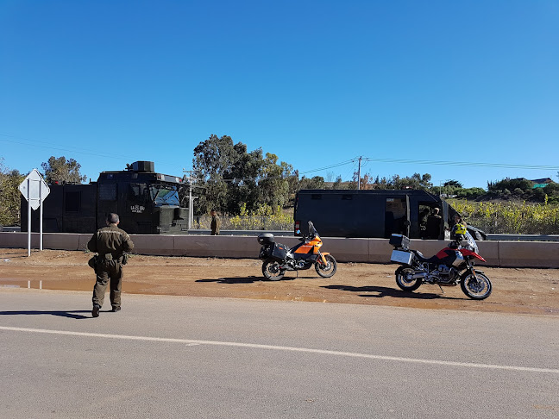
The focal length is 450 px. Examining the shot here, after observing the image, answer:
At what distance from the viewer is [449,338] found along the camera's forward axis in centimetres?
629

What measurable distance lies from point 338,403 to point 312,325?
2972 mm

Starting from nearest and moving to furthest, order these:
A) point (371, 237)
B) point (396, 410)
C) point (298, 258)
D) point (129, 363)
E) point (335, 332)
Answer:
point (396, 410) → point (129, 363) → point (335, 332) → point (298, 258) → point (371, 237)

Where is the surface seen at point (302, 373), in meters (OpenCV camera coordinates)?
(0.24, 1.74, 4.75)

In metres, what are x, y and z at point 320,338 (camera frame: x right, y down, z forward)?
(0.56, 1.78, 6.18)

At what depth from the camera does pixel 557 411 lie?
3865 millimetres

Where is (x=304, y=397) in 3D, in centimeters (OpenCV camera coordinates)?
(22, 172, 410)

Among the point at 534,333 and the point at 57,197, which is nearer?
the point at 534,333

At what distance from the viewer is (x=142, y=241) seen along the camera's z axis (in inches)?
623

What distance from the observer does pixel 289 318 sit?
743 centimetres

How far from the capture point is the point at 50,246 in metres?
16.7

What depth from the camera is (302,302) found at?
359 inches

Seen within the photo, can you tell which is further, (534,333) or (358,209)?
(358,209)

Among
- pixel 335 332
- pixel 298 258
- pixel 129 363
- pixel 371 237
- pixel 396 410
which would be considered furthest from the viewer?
pixel 371 237

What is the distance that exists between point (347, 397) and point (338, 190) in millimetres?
11923

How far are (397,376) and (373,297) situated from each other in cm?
503

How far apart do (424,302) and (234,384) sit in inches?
239

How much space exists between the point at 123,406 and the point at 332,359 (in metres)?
2.37

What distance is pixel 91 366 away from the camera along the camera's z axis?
194 inches

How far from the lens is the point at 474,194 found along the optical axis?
6347cm

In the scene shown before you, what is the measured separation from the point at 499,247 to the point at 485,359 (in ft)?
29.6

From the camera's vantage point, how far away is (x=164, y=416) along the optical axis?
3719mm
